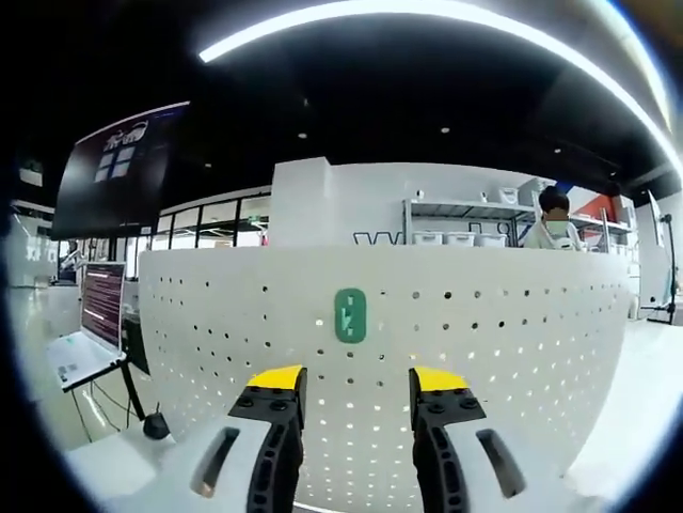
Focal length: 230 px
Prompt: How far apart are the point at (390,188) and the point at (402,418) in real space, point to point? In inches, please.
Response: Close to 110.5 in.

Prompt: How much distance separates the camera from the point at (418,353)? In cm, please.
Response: Estimated at 16.4 cm.

